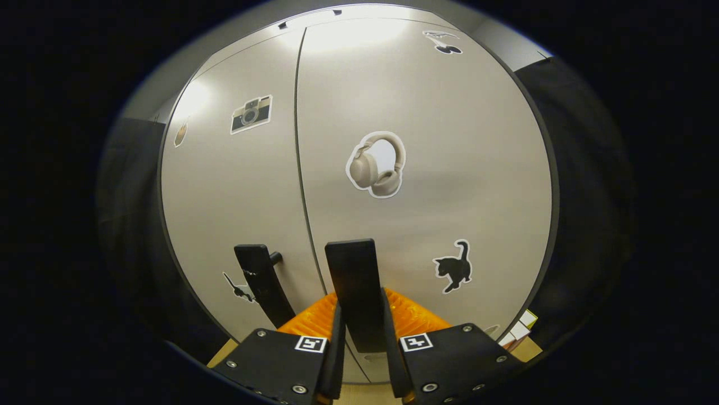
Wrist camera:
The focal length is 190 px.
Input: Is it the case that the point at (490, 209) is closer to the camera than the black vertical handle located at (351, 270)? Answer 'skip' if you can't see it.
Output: no
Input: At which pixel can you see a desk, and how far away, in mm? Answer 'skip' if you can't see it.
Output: skip
